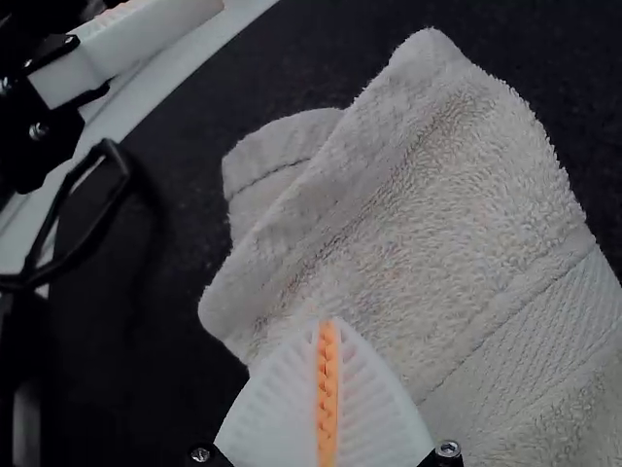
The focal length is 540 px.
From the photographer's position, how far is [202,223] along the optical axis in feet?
0.956

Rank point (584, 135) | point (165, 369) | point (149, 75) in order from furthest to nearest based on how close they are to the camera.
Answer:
point (149, 75) → point (165, 369) → point (584, 135)

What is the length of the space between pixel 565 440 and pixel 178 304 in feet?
0.665

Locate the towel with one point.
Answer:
(457, 204)

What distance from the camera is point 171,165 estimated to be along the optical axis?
0.355m

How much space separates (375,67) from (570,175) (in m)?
0.135

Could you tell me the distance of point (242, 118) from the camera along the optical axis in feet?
1.073

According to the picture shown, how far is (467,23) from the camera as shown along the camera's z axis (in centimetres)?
24.2

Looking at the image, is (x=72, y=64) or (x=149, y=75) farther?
(x=149, y=75)

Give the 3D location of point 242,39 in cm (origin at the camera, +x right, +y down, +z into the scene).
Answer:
(-6.1, -16.4, 40.1)

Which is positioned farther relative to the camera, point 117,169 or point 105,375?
point 117,169

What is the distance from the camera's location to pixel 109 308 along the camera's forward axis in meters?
0.313

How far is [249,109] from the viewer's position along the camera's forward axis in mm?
328

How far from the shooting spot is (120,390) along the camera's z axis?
0.262m

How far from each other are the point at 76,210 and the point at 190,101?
5.66 inches

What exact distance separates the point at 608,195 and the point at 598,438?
0.081 metres

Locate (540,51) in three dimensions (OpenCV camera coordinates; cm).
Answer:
(9.8, -8.4, 20.3)

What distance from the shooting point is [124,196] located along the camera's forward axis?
32.8cm
